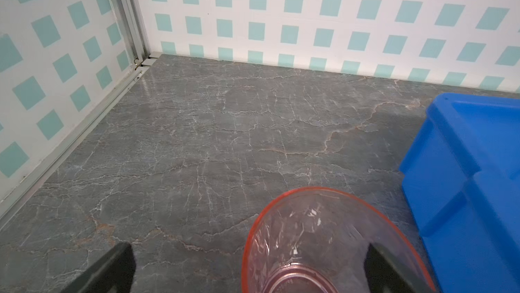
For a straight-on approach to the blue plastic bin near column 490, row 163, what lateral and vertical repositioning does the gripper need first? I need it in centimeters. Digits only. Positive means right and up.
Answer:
[14.7, 0.6]
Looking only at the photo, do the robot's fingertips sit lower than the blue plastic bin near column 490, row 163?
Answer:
yes
